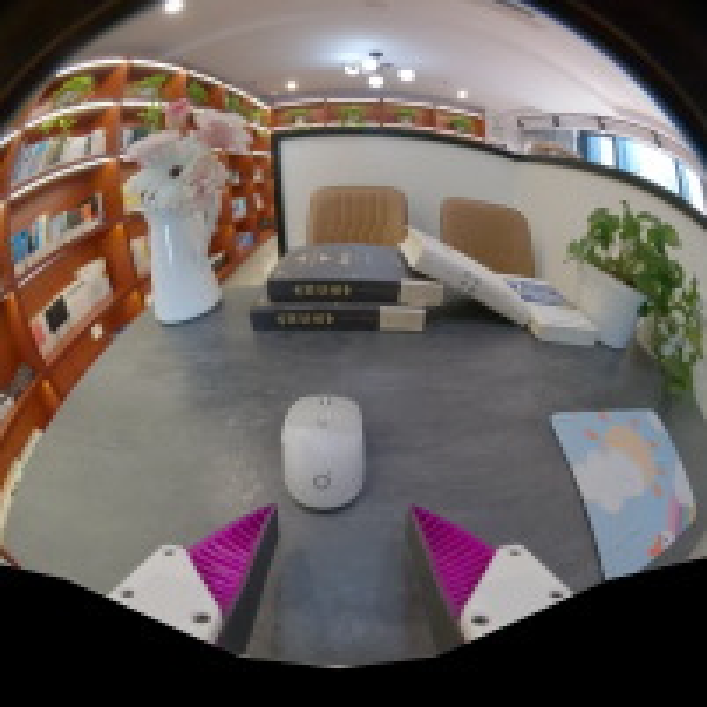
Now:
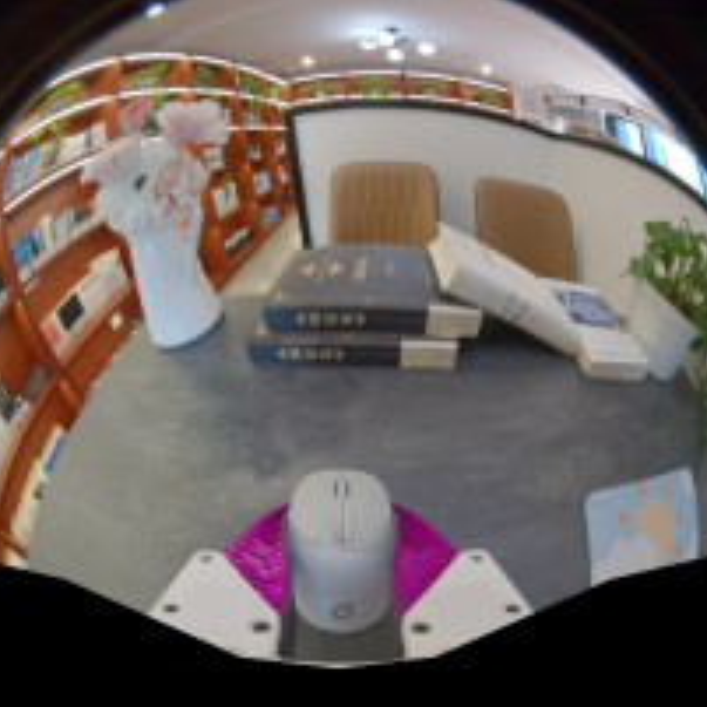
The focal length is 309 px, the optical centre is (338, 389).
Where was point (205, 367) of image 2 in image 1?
[210, 334]
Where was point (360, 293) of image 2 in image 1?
[346, 272]
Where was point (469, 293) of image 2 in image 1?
[432, 270]
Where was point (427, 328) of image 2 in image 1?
[400, 298]
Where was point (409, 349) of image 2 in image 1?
[386, 313]
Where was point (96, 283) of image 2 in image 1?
[82, 290]
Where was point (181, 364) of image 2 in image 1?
[186, 333]
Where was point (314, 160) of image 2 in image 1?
[295, 183]
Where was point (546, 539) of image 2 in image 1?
[521, 442]
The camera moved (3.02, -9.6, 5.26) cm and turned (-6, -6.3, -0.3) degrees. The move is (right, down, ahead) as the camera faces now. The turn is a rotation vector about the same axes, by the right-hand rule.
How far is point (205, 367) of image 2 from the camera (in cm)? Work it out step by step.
In image 1: (210, 334)
Lens distortion: too large to triangulate
Depth by eye ≈ 36.8 cm
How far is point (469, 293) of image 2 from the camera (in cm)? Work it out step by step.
In image 1: (432, 270)
Lens distortion: too large to triangulate
Depth by eye ≈ 28.6 cm
